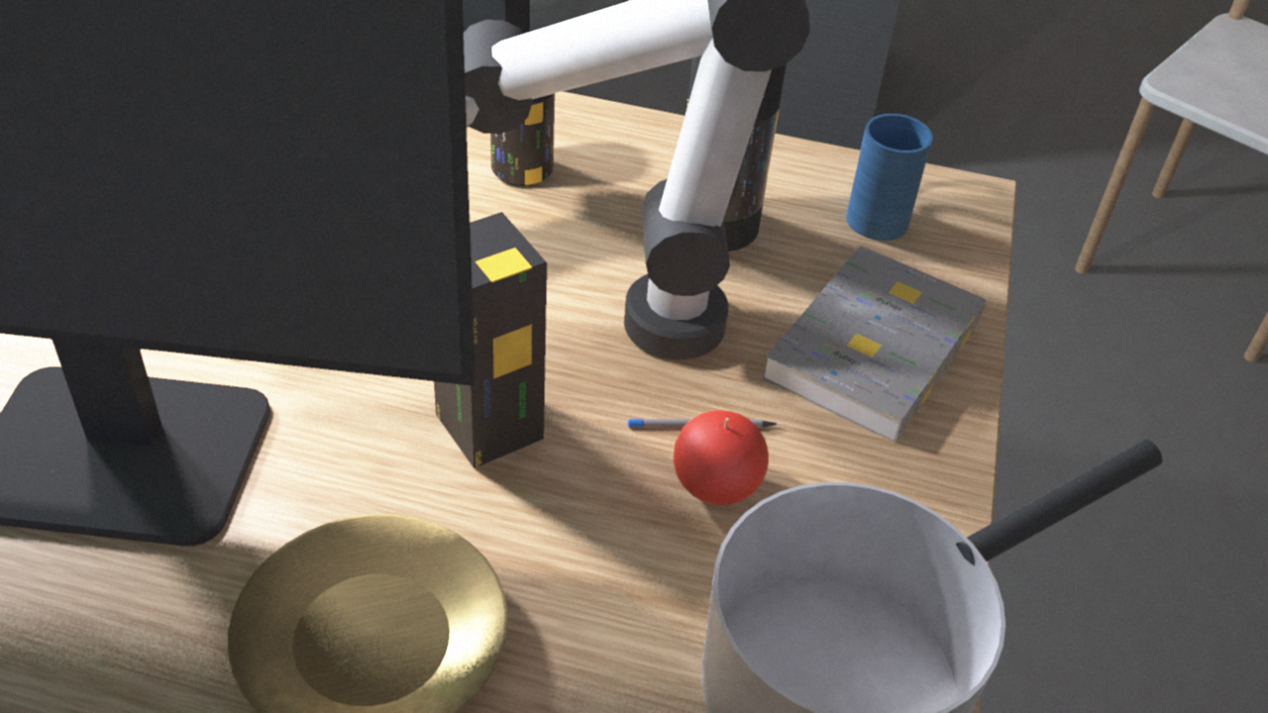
- what is distance of the mug at <888, 176> to the camera
Use centimeters. Round it. Number only.
= 129
- Is the plate at <369, 621> at less than 60 centimetres from the camera? Reply YES or NO.
= NO.
- How far does the camera sit from the surface at <1120, 242>, in centimeters? Round it. Number only.
= 285
- Find the distance between the pot at <870, 597> and the mug at <888, 176>. Use centimeters. Round it. Number only.
= 47
